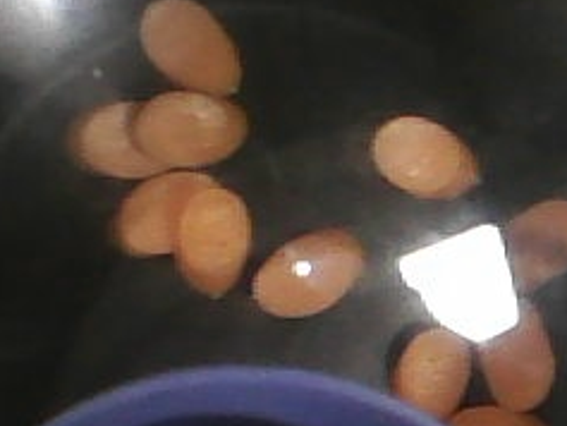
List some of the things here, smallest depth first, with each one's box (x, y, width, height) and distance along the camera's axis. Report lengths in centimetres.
brown almond: [175, 187, 76, 112], 24.8 cm
brown almond: [132, 91, 117, 77], 24.8 cm
brown almond: [67, 101, 98, 78], 25.0 cm
brown almond: [112, 172, 103, 84], 25.2 cm
brown almond: [251, 230, 115, 88], 25.3 cm
brown almond: [371, 115, 107, 84], 25.3 cm
brown almond: [390, 328, 81, 91], 25.5 cm
brown almond: [478, 304, 77, 108], 25.6 cm

